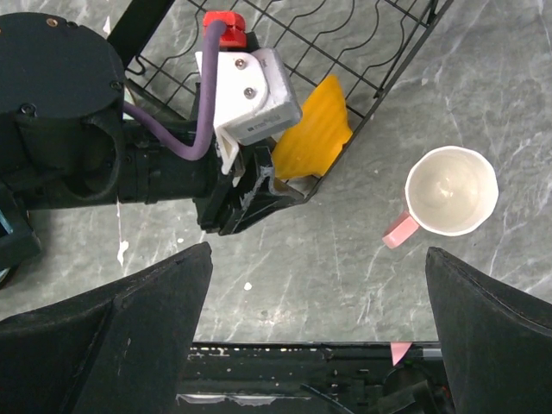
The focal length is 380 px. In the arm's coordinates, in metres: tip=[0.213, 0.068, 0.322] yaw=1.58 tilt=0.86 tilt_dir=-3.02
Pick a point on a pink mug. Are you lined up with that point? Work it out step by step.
Pink mug: pixel (451, 187)
Where the gripper would land if lowered straight down: (359, 216)
Error right in the image: about 0.103 m
Error up in the image: about 0.033 m
Image right, in the arm's axes = (cos(yaw), sin(yaw)) = (cos(1.58), sin(1.58)) = (-0.009, 1.000)
Image up, in the arm's axes = (-sin(yaw), cos(yaw)) = (-1.000, -0.009)
Move = error right * image right + error up * image up = 0.103 * (-0.009, 1.000) + 0.033 * (-1.000, -0.009) = (-0.034, 0.103) m
Goal = tip + move = (0.213, 0.068) + (-0.034, 0.103) = (0.179, 0.171) m
Distance to move = sqrt((-0.034)^2 + 0.103^2) = 0.108 m
Lined up (within 0.02 m)? 0.108 >= 0.02, so no
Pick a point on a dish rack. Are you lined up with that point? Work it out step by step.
Dish rack: pixel (352, 39)
Where the gripper would land if lowered straight down: (359, 216)
Error right in the image: about -0.008 m
Error up in the image: about 0.210 m
Image right, in the arm's axes = (cos(yaw), sin(yaw)) = (cos(1.58), sin(1.58)) = (-0.009, 1.000)
Image up, in the arm's axes = (-sin(yaw), cos(yaw)) = (-1.000, -0.009)
Move = error right * image right + error up * image up = -0.008 * (-0.009, 1.000) + 0.210 * (-1.000, -0.009) = (-0.210, -0.010) m
Goal = tip + move = (0.213, 0.068) + (-0.210, -0.010) = (0.003, 0.058) m
Distance to move = sqrt((-0.210)^2 + (-0.010)^2) = 0.210 m
Lined up (within 0.02 m)? 0.210 >= 0.02, so no
